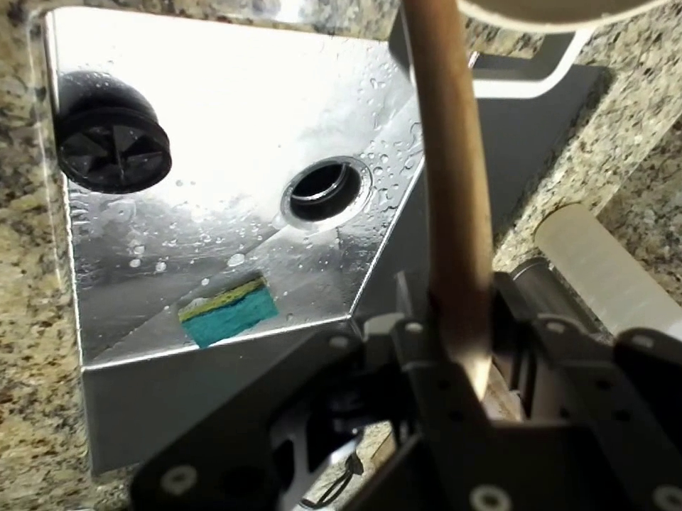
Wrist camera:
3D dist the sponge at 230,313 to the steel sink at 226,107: 11.4 in
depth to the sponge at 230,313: 26.3 in
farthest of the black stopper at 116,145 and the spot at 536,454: the black stopper at 116,145
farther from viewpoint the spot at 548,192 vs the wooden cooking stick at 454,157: the spot at 548,192
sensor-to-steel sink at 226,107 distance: 18.5 in
